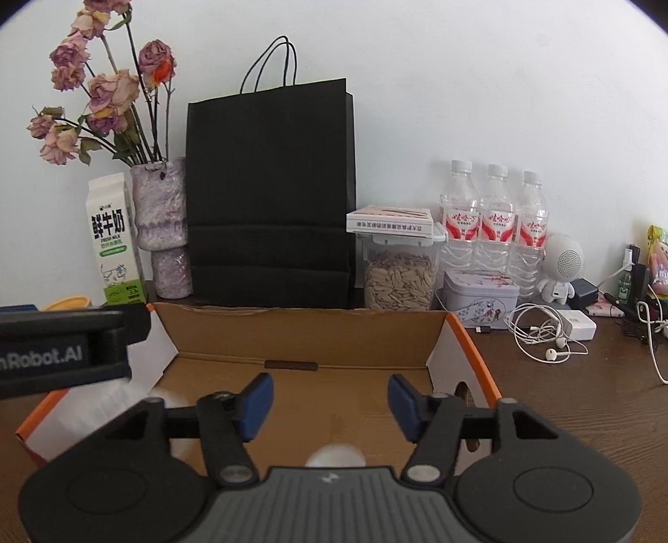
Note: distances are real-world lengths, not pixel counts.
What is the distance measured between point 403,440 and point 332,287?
0.252 metres

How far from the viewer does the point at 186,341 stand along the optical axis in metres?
0.333

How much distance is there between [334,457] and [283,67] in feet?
1.798

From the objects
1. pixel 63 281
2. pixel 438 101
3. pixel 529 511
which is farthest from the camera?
pixel 63 281

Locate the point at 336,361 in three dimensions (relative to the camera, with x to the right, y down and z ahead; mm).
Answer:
(3, 94, 326)

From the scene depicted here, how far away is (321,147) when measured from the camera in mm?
390

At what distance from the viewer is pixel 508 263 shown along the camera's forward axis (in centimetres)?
46.1

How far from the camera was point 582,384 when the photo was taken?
271 millimetres

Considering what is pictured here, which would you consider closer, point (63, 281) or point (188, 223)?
point (188, 223)

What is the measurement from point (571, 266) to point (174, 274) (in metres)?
0.669

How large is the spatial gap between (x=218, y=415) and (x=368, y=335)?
248 millimetres

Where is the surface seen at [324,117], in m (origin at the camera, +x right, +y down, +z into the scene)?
(-0.012, -0.199, 0.378)

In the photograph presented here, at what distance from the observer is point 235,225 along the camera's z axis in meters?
0.450

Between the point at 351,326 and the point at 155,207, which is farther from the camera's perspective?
the point at 155,207

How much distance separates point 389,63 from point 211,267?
17.24 inches

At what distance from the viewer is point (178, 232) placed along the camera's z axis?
1.544 ft

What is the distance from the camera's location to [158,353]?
1.005ft

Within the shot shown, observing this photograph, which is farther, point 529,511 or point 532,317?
point 532,317

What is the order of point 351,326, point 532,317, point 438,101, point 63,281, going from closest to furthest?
point 351,326
point 532,317
point 438,101
point 63,281

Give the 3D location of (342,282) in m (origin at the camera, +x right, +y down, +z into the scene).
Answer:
(0.012, 0.015, 0.443)

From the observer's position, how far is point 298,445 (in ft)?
0.756

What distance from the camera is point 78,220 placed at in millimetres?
621

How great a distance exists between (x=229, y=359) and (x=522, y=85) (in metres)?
0.612
